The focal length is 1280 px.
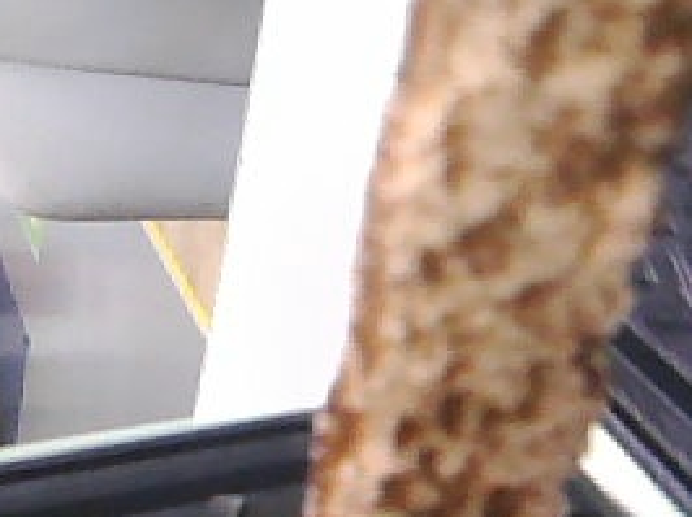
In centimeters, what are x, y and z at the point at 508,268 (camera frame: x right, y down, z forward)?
(0.9, 0.1, 7.1)

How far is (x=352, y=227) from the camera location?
501 millimetres

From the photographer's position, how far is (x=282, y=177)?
57.5 cm

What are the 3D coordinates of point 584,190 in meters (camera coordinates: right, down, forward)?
(0.013, -0.004, 0.069)

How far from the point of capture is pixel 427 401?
0.246 feet

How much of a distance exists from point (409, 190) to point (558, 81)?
10 mm

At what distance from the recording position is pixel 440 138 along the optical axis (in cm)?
6.9

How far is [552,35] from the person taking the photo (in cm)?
6.5

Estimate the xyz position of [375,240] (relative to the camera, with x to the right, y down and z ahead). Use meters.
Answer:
(0.002, -0.001, 0.074)

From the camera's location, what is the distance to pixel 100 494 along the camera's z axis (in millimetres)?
246

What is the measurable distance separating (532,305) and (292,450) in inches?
7.55

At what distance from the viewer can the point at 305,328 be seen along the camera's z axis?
21.35 inches

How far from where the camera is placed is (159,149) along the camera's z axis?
1131 mm

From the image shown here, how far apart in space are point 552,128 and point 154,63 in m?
1.106

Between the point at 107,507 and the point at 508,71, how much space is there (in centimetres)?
19.7

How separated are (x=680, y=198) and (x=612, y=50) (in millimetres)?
189

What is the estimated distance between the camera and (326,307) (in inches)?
20.51
